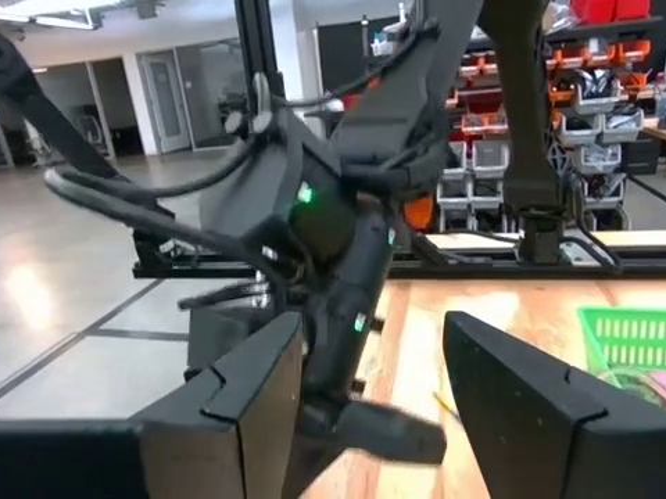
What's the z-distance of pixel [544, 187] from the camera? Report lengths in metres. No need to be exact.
0.55
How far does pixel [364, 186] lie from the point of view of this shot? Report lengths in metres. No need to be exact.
0.27
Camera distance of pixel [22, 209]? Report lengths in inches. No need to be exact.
196
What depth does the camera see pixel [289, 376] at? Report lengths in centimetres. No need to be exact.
9
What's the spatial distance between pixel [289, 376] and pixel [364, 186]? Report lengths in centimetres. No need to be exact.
20
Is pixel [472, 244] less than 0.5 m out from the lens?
No
